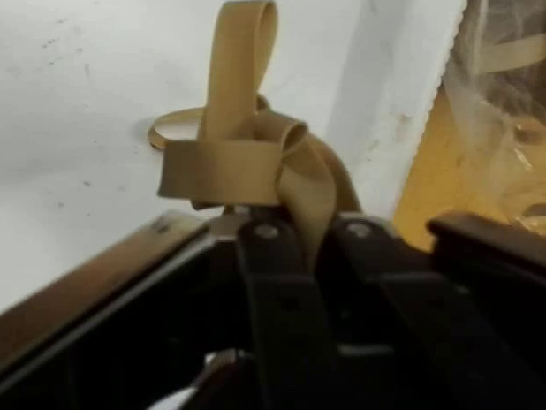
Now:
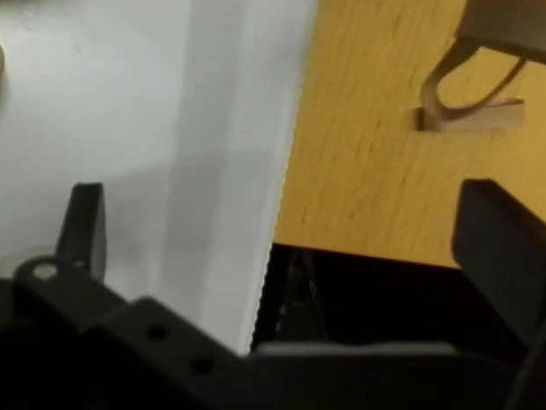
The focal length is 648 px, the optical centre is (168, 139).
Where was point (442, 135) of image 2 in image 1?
hidden
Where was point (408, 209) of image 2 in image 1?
hidden
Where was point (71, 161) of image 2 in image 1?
hidden
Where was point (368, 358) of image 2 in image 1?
on the gripper
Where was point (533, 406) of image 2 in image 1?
on the gripper
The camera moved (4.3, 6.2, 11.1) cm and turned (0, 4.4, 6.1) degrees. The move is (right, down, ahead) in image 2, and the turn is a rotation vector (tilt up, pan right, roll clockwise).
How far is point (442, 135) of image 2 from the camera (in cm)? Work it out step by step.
In image 1: hidden, so can't triangulate
Depth by eye ≈ 39.9 cm
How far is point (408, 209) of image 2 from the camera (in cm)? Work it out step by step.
In image 1: hidden, so can't triangulate
Depth by eye ≈ 42.3 cm
